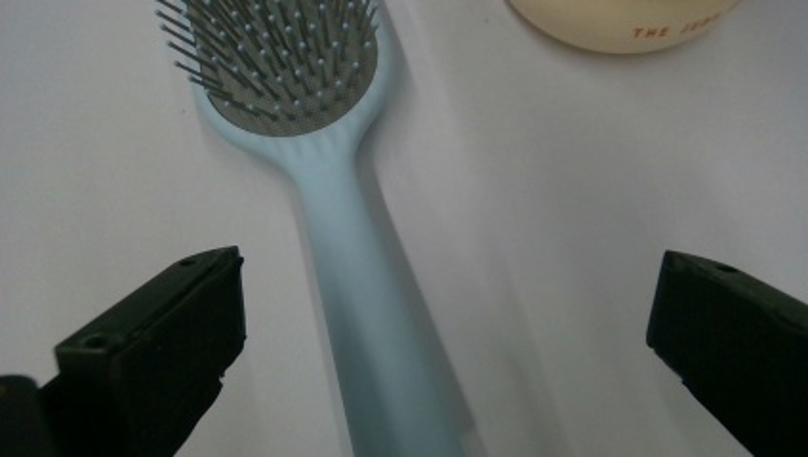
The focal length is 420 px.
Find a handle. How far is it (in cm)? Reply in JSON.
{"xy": [397, 410], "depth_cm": 11.0}
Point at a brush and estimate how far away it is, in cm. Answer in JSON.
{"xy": [290, 59], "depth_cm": 13.5}
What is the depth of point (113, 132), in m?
0.159
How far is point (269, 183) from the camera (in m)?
0.153
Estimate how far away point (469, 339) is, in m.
0.139
